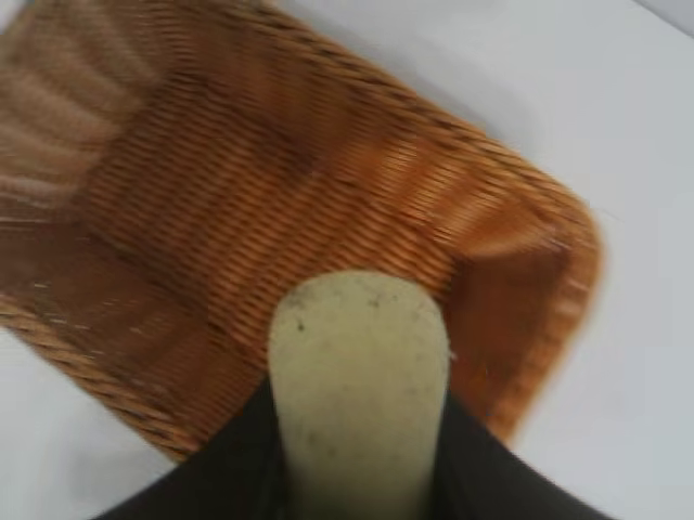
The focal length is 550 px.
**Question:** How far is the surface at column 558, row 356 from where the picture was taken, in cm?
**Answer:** 23.1 centimetres

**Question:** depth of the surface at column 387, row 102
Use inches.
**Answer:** 9.2 inches

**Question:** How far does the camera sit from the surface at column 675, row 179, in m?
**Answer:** 0.305 metres

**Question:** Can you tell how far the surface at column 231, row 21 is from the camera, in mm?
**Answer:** 246 millimetres

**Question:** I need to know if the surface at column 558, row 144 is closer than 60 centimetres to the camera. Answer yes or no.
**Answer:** yes

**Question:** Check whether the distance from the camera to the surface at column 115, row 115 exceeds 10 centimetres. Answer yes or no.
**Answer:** yes

